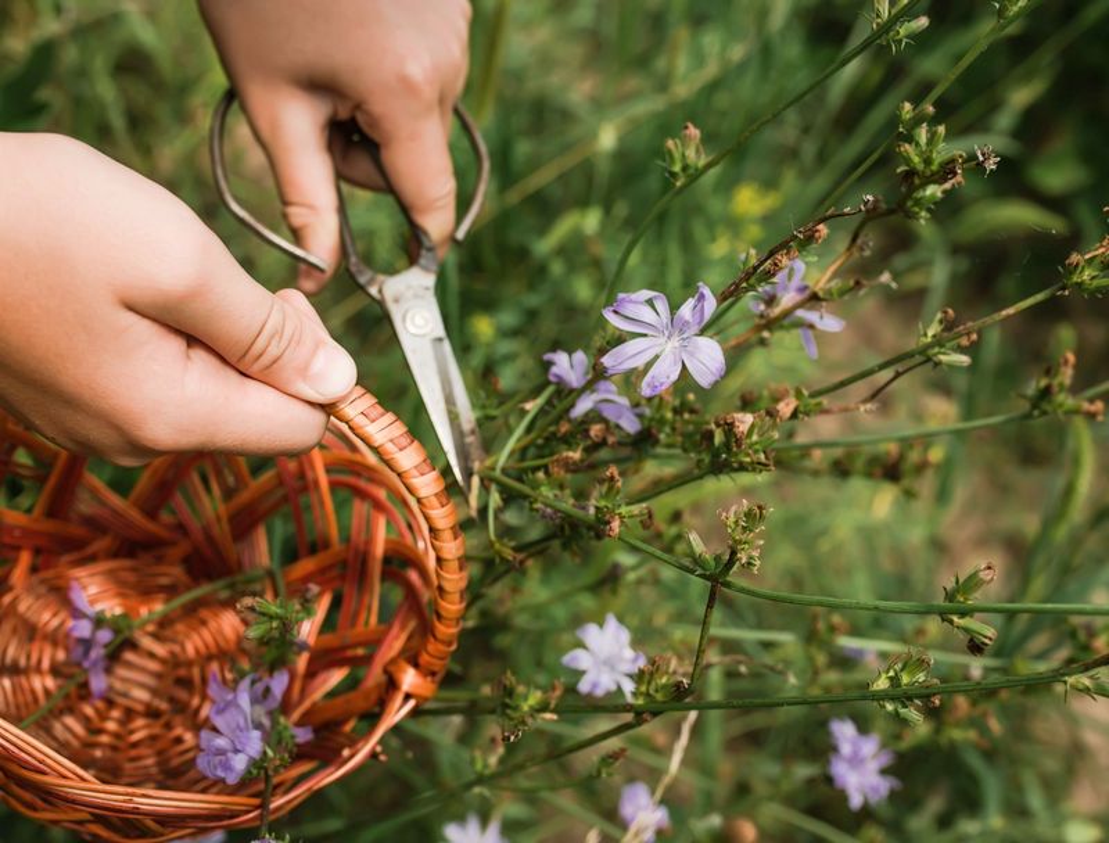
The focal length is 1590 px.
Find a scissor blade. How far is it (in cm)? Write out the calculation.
Position in the image: (434, 366)
Opposite edges: (404, 272), (467, 497)
Span in the image = √((467 − 404)² + (497 − 272)²) = 234 px
Real span ≈ 6.9 cm
Distance from the camera = focal length × real span / span in the image = 1590 × 6.9 / 234 = 46.9 cm
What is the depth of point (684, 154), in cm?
42.3
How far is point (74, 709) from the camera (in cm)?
50.7
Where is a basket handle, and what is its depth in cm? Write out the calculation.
Position in the image: (437, 522)
Opposite edges: (362, 388), (434, 691)
Span in the image = √((434 − 362)² + (691 − 388)²) = 311 px
Real span ≈ 8.1 cm
Distance from the camera = focal length × real span / span in the image = 1590 × 8.1 / 311 = 41.4 cm
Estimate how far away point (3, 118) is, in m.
0.59
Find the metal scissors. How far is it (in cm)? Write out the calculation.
Position in the image: (397, 294)
Opposite edges: (230, 89), (483, 458)
Span in the image = √((483 − 230)² + (458 − 89)²) = 447 px
Real span ≈ 13.3 cm
Distance from the camera = focal length × real span / span in the image = 1590 × 13.3 / 447 = 47.3 cm
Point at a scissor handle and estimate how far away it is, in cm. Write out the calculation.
Position in the image: (347, 235)
Opposite edges: (216, 187), (477, 212)
Span in the image = √((477 − 216)² + (212 − 187)²) = 262 px
Real span ≈ 8.1 cm
Distance from the camera = focal length × real span / span in the image = 1590 × 8.1 / 262 = 49.2 cm
